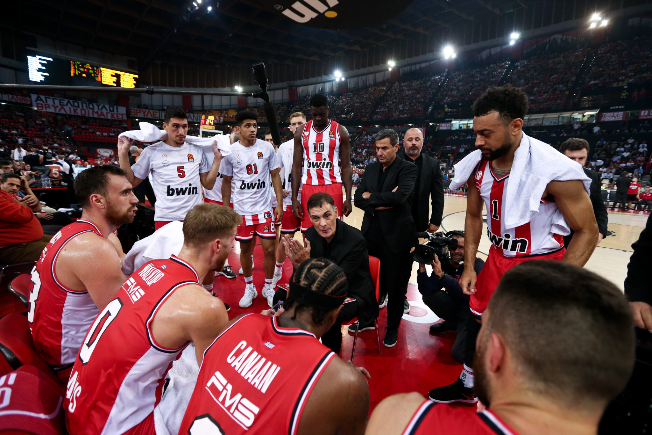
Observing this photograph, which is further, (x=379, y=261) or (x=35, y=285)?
(x=379, y=261)

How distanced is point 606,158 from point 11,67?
124ft

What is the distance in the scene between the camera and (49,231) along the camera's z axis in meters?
4.45

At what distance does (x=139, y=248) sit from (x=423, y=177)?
299 cm

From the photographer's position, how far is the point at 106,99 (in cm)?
2523

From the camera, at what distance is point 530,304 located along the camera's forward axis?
0.75 m

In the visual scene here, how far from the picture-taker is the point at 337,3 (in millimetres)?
5629

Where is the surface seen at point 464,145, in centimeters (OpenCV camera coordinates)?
(1084, -565, 2386)

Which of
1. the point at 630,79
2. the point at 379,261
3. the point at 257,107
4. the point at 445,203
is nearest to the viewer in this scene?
the point at 379,261

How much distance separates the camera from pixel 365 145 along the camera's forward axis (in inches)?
1121

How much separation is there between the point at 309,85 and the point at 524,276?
30.3m

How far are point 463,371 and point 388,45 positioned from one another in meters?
26.4

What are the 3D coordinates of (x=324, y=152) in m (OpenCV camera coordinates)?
(-0.02, -0.78, 3.67)

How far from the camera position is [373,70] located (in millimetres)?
25734

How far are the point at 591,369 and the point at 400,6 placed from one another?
7.31 meters

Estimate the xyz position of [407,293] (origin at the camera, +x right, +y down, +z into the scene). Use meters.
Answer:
(1.17, 1.08, 4.33)

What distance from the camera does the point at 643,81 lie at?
56.7ft

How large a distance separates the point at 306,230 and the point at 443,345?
73.5 inches

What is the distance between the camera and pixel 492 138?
5.93 feet

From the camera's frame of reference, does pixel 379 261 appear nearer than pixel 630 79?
Yes

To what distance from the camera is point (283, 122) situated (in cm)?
2911

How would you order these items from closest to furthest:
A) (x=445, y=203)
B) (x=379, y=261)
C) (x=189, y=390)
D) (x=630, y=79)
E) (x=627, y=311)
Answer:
(x=627, y=311) < (x=189, y=390) < (x=379, y=261) < (x=445, y=203) < (x=630, y=79)

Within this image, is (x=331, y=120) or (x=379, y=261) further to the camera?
(x=331, y=120)
